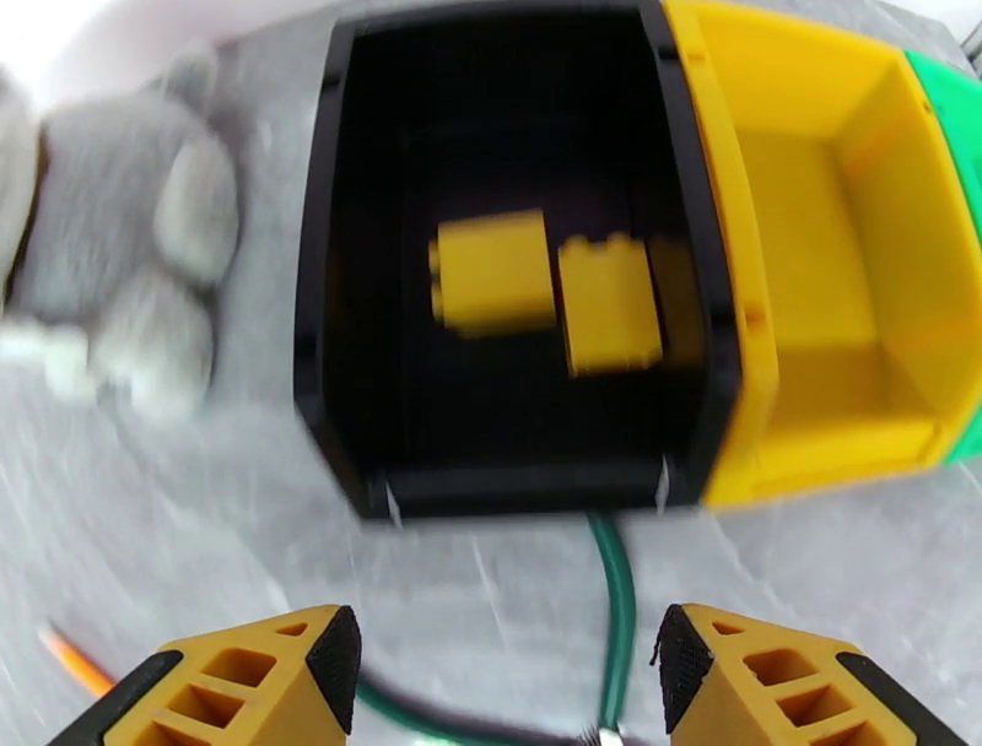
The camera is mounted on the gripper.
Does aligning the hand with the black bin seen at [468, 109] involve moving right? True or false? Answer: False.
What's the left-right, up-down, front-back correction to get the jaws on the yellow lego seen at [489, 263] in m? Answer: For the tool tip to get to the yellow lego seen at [489, 263], move it 0.01 meters to the left, 0.04 meters up and 0.11 meters forward.
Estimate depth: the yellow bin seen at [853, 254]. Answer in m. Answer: The z-distance from the camera to the yellow bin seen at [853, 254] is 0.20 meters.
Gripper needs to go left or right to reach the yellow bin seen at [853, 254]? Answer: To line up with the yellow bin seen at [853, 254], the gripper must shift right.
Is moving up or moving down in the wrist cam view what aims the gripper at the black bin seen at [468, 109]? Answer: For the jaws to point directly at the black bin seen at [468, 109], the camera frame direction is up.
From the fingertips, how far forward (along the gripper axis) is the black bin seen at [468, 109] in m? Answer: Counting only the direction the gripper points, the black bin seen at [468, 109] is ahead of the jaw tips by 0.17 meters.
